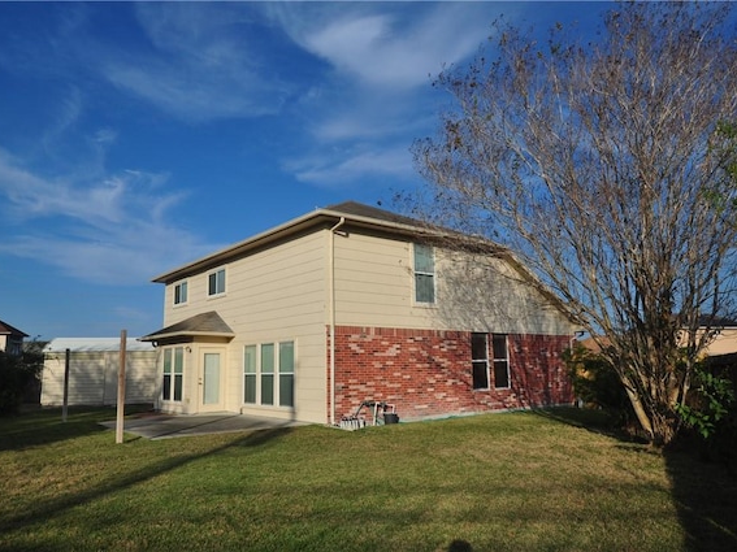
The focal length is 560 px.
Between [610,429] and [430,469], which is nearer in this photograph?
[430,469]

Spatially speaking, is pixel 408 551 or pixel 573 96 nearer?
pixel 408 551

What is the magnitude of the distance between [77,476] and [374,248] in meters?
8.34

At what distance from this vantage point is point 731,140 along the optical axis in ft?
27.2

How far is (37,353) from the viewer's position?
827 inches

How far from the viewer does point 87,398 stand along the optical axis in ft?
80.5

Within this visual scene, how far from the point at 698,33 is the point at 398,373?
916 cm

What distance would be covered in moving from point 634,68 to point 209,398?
44.1 ft

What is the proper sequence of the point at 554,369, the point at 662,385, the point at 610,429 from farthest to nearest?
the point at 554,369, the point at 610,429, the point at 662,385

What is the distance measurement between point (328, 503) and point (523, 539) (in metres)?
2.14

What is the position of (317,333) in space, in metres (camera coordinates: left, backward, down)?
(1.18, -13.05, 1.32)

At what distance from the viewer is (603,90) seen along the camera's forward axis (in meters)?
9.55

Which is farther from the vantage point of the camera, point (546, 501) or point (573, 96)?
point (573, 96)

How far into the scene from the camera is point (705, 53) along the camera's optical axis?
904cm

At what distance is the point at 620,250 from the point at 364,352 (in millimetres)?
6214

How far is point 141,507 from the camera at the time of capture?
6061mm

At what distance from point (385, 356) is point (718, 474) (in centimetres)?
751

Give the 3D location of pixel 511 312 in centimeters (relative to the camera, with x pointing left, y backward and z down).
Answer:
(-432, -1713, 110)

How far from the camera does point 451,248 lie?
12.6 meters

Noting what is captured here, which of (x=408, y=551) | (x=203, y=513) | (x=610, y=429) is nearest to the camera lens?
(x=408, y=551)

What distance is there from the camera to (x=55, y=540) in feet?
16.4

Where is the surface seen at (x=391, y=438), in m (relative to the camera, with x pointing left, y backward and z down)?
(-0.45, -10.87, 3.13)

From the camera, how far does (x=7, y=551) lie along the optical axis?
4.74m
